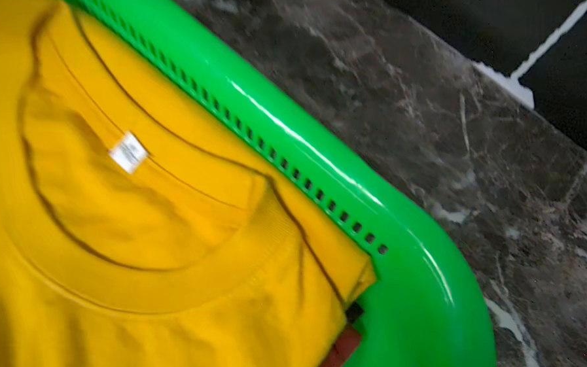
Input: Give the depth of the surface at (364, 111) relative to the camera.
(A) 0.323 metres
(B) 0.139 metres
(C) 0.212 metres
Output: A
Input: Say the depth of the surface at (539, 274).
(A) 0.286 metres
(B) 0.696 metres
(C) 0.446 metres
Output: A
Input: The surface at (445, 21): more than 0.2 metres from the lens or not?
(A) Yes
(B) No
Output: A
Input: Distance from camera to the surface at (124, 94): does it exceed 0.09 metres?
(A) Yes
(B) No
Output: A
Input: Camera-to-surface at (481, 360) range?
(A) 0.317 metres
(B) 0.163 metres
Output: B
